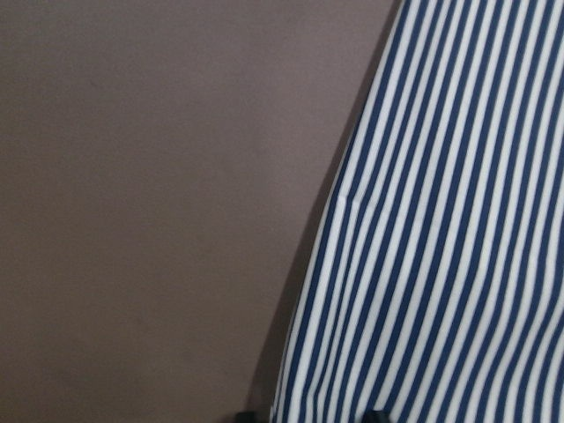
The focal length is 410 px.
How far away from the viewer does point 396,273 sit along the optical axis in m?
0.164

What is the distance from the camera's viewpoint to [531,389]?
165 mm

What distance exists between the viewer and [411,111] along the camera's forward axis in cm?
16.4

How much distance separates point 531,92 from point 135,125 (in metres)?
0.160

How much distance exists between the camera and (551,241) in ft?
0.538

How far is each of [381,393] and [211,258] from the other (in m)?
0.087

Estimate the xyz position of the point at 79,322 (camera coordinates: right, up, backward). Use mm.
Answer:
(-81, -43, -164)

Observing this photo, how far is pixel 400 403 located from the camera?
0.536ft

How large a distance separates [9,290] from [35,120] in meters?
0.070

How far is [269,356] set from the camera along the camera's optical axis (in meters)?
0.164

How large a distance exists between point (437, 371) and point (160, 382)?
111 mm

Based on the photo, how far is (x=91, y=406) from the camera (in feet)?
0.534

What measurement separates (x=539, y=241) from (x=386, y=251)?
0.203 feet

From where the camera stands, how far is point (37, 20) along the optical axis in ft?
0.549

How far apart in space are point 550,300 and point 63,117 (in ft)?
0.688

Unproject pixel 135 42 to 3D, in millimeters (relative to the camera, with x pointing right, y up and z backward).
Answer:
(-60, 70, -167)

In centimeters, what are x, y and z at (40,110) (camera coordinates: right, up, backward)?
(-9.8, 4.2, -16.6)

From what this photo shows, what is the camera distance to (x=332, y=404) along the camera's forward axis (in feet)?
0.529
